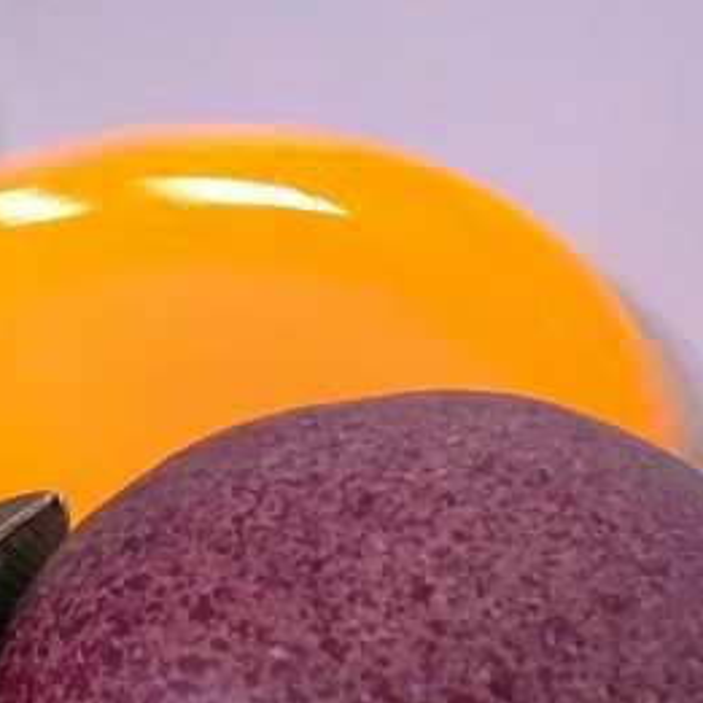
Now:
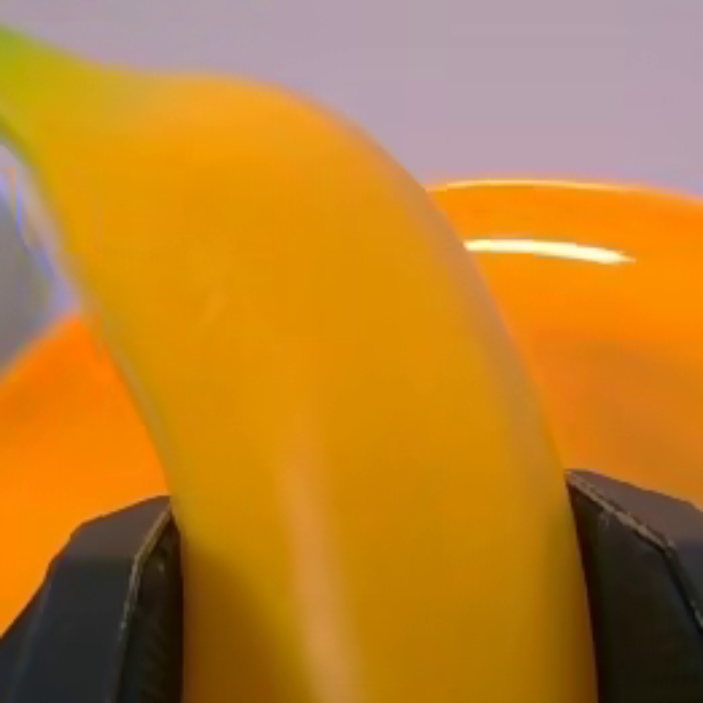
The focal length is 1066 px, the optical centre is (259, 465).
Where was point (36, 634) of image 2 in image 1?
on the gripper
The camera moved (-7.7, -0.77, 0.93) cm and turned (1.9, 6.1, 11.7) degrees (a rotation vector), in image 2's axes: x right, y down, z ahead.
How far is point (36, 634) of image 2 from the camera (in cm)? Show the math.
In image 1: it moves with the camera, so can't triangulate
Depth by eye ~ 7.2 cm
